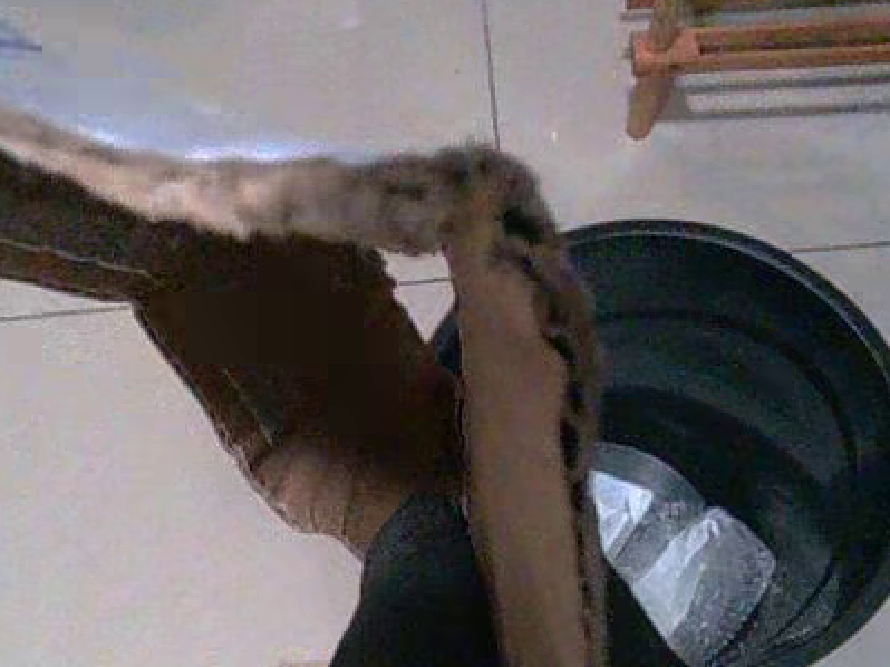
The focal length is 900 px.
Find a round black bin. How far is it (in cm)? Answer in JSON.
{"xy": [752, 380], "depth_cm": 54.9}
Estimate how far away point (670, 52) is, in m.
0.72
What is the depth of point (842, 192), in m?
0.74
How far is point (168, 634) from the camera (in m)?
0.69
